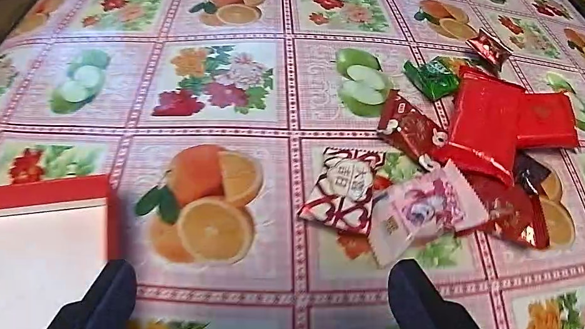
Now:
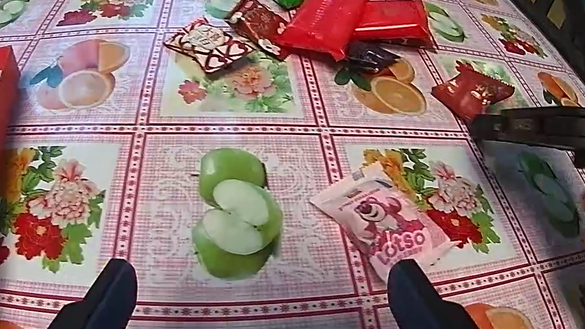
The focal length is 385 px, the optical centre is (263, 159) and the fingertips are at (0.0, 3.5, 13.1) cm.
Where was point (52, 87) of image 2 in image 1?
[168, 224]
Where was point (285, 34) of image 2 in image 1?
[446, 149]
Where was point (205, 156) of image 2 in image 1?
out of view
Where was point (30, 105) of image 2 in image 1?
[143, 250]
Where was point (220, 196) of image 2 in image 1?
out of view
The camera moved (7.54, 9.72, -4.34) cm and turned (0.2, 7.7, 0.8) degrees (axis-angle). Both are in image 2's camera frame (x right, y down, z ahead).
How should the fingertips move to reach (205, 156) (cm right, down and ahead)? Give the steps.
Same point in image 1: out of view, so can't triangulate
Depth by eye ≈ 23.6 cm
Right of the camera = (x - centre x) · depth / focal length = (205 - 263) · 23.6 / 385 = -3.6 cm
Down from the camera = (y - centre y) · depth / focal length = (156 - 159) · 23.6 / 385 = -0.2 cm
Offset = (right, down, depth) - fingertips = (-3.6, -0.2, 23.6) - (0.0, 3.5, 13.1) = (-3.6, -3.7, 10.5) cm
Between the fingers? no
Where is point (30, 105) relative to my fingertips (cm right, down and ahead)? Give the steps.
Same point in image 1: (143, 250)
Lens distortion: too large to triangulate
Depth by eye ≈ 24.8 cm
Right of the camera ≈ -17.4 cm
Down from the camera ≈ -4.1 cm
Offset = (right, down, depth) - fingertips = (-17.4, -4.1, 24.8) - (0.0, 3.5, 13.1) = (-17.4, -7.6, 11.7) cm
Between the fingers? no
